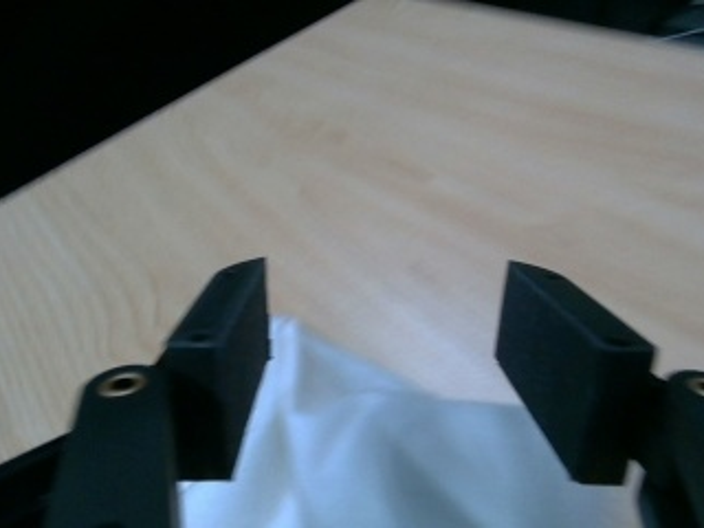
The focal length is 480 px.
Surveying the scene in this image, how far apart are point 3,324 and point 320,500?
7.99 inches

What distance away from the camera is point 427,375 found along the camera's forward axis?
192 millimetres

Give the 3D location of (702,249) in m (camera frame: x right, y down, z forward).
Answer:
(0.152, -0.006, 0.210)

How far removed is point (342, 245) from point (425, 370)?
83 millimetres

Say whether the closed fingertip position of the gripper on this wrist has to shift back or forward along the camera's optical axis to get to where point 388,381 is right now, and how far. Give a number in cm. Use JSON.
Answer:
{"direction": "forward", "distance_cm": 8.0}

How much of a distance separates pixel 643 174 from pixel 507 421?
156 millimetres

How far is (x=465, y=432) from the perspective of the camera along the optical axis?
17.4cm

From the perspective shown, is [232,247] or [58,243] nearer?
[232,247]

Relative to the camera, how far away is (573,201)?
242 mm

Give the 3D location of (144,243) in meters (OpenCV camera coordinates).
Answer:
(-0.122, -0.012, 0.277)

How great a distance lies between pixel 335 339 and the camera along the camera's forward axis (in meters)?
0.210

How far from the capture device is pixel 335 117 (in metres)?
0.331

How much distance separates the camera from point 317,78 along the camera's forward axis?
1.224ft

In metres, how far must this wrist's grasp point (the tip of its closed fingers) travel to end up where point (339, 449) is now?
0.091

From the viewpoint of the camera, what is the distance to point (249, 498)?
0.561ft

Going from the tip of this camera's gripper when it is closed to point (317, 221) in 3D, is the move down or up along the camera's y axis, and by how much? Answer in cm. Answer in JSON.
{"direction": "up", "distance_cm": 3.0}

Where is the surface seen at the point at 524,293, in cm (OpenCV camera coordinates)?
(3.3, 0.6, 9.2)

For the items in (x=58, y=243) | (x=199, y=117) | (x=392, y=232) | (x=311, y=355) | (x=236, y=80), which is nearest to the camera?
(x=311, y=355)

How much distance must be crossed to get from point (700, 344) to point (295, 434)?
0.516 ft

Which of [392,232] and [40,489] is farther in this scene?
[392,232]

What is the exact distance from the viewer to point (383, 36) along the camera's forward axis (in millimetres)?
403

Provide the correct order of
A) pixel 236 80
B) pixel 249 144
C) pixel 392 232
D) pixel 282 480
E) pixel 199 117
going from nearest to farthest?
pixel 282 480 → pixel 392 232 → pixel 249 144 → pixel 199 117 → pixel 236 80

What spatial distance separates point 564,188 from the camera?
0.817 ft

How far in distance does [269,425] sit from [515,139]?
0.210m

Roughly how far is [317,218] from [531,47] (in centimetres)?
21.6

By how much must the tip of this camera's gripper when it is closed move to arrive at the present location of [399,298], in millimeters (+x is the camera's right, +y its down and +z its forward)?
(15, 9, 107)
